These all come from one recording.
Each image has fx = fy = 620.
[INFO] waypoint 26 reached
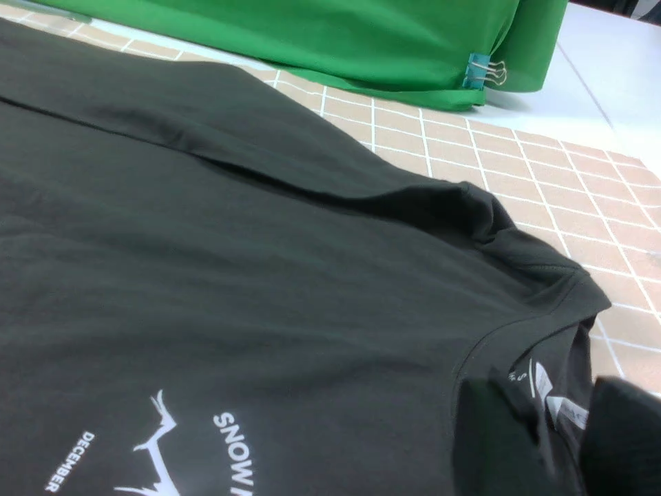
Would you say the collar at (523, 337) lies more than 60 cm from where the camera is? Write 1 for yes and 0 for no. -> 0
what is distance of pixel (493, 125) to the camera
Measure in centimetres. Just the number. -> 64.3
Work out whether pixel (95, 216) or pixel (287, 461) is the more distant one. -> pixel (95, 216)
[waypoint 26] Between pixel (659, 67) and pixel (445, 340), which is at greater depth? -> pixel (659, 67)
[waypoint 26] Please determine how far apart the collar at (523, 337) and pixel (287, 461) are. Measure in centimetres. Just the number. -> 16.7
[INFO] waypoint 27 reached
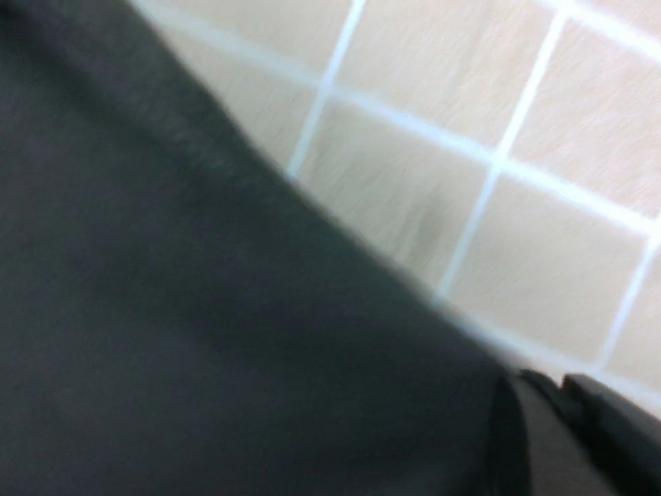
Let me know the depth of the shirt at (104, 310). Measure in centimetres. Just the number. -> 14.3
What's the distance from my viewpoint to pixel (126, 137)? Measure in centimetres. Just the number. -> 14.0
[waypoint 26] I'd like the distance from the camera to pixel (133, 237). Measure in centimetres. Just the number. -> 36.4
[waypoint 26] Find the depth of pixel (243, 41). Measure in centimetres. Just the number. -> 63.2
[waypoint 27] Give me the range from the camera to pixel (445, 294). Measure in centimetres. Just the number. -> 15.2
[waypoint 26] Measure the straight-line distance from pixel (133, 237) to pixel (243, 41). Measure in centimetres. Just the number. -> 33.7
